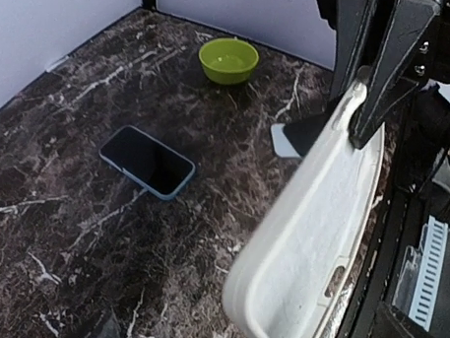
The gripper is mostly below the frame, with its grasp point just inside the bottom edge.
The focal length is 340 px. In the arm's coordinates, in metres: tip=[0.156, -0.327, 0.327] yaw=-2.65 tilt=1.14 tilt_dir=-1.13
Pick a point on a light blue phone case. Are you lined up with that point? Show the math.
Light blue phone case: at (186, 179)
Where the gripper would land if it went straight down: (247, 331)
Error right in the picture ≈ -0.051 m
Error up in the picture ≈ 0.273 m
Picture right, in the arm's axes = (cos(yaw), sin(yaw)) = (cos(-2.65), sin(-2.65)) = (-0.882, -0.472)
Picture up, in the arm's axes = (-sin(yaw), cos(yaw)) = (0.472, -0.882)
Move = error right * picture right + error up * picture up = -0.051 * (-0.882, -0.472) + 0.273 * (0.472, -0.882) = (0.174, -0.217) m
New position = tip + move = (0.156, -0.327) + (0.174, -0.217) = (0.330, -0.544) m
Length of the move = sqrt(0.174^2 + (-0.217)^2) = 0.278 m
Lined up (within 0.02 m)? 0.278 >= 0.02, so no
